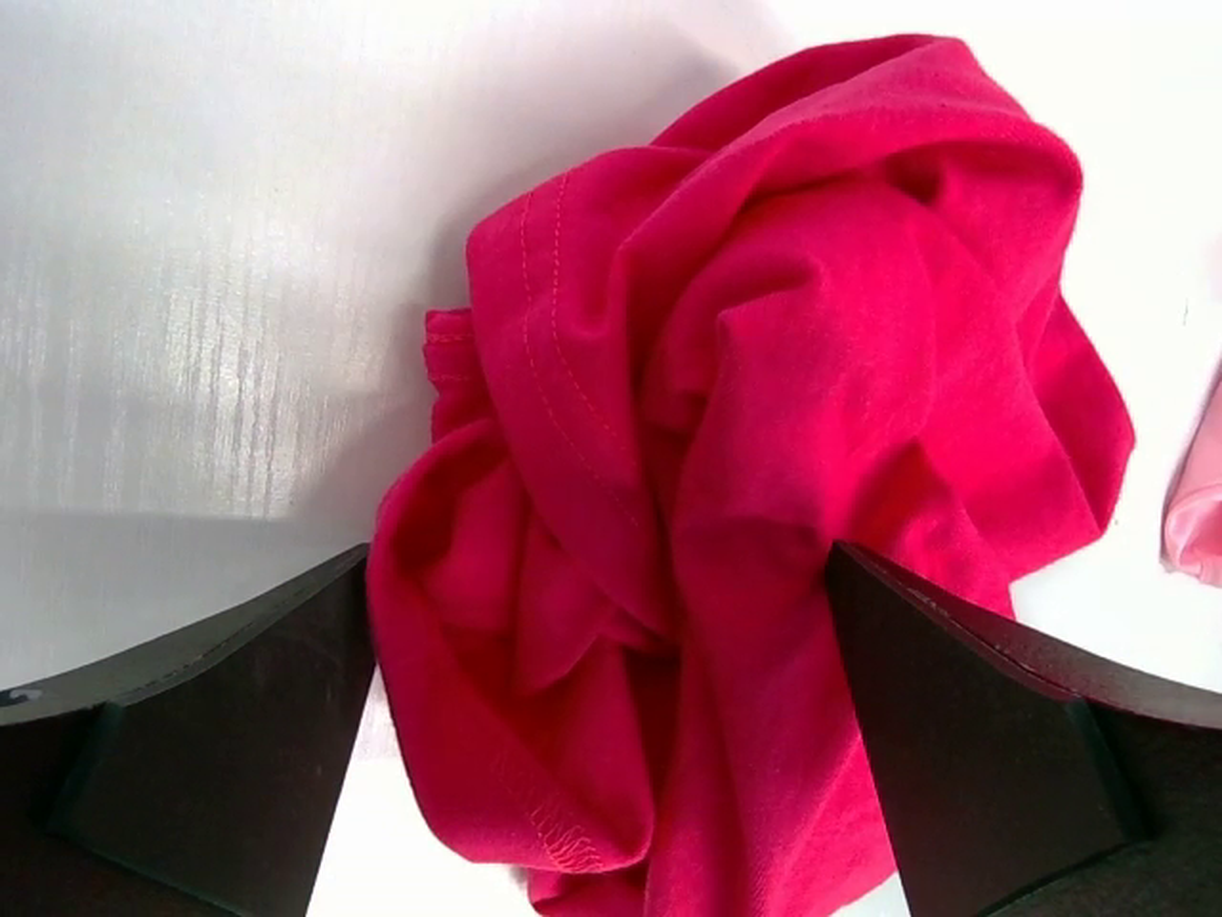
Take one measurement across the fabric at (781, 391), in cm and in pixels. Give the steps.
Real size ≈ 16.0 cm
Edges: (490, 860), (981, 70)
Apparent size = √((981 − 490)² + (860 − 70)²) = 930 px
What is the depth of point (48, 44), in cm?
11.3
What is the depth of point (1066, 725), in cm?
7.1
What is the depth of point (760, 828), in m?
0.129
